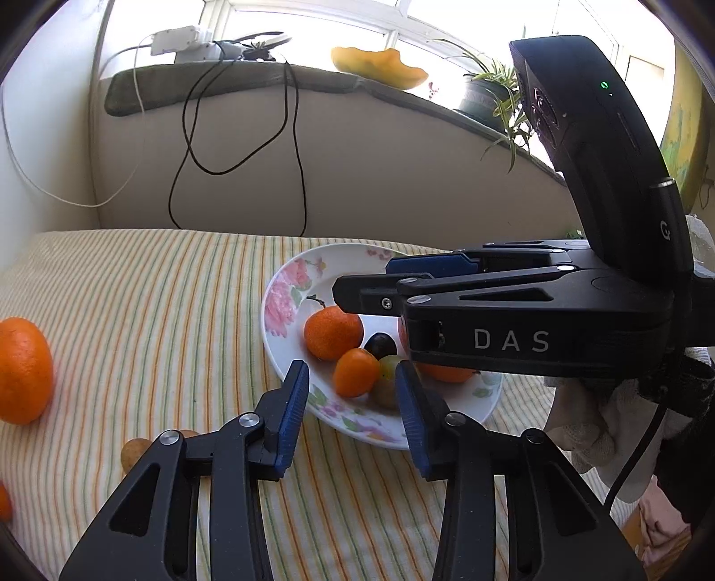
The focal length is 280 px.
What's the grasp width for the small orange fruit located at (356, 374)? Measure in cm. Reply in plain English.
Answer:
The real-world width of the small orange fruit located at (356, 374) is close to 2.3 centimeters.
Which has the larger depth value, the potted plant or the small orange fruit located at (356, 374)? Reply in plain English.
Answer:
In this photo, of the potted plant and the small orange fruit located at (356, 374), the more distant one is the potted plant.
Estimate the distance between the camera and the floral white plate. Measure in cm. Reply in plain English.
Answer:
The z-distance from the camera to the floral white plate is 20.6 centimeters.
